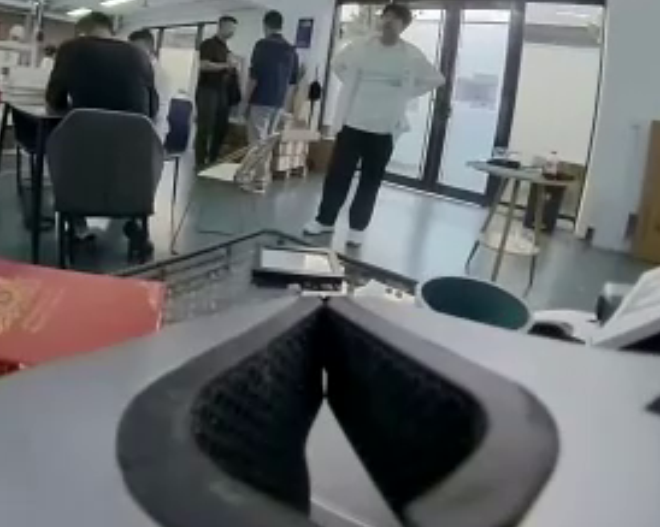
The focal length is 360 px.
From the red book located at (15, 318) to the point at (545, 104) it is 4.31m.
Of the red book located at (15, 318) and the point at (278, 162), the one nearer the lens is the red book located at (15, 318).
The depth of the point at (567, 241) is 3.26m.
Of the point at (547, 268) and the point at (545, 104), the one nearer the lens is the point at (547, 268).
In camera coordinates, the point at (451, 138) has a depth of 3.95m.
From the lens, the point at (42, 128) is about 1.27m away.
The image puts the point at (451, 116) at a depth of 3.87m.
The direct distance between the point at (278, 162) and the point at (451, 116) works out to 2.08m.
